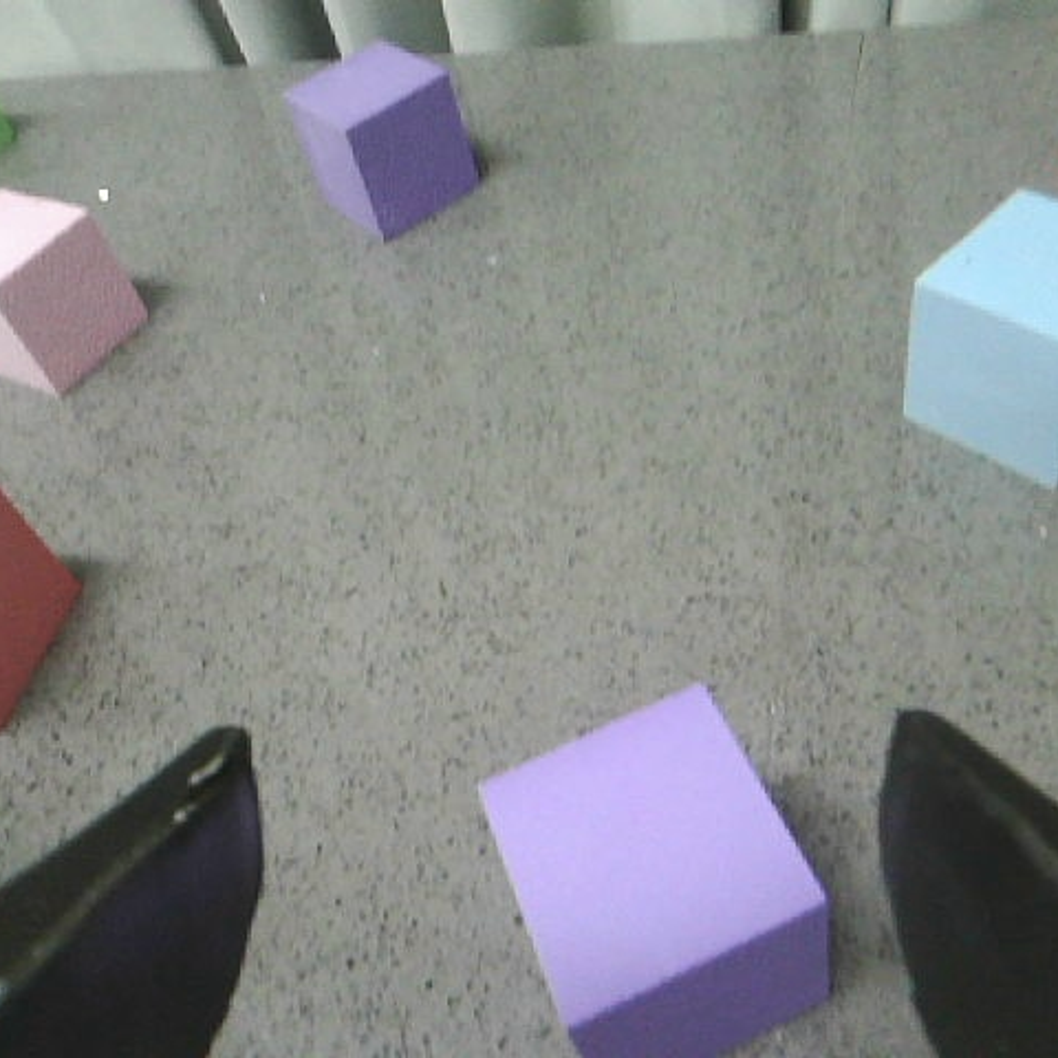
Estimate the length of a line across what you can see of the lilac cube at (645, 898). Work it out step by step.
Real size ≈ 6.0 cm
Edges: (535, 950), (789, 831)
Size in pixels = sqrt((789 - 535)^2 + (950 - 831)^2) = 280 px
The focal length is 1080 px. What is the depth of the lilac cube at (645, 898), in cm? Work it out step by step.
Depth = focal length * real size / size in pixels = 1080 * 6.0 / 280 = 23.1 cm
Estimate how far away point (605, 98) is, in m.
0.59
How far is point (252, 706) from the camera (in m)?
0.36
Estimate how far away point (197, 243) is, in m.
0.56
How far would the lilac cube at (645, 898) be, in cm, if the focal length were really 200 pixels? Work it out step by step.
Depth = focal length * real size / size in pixels = 200 * 6.0 / 280 = 4.3 cm
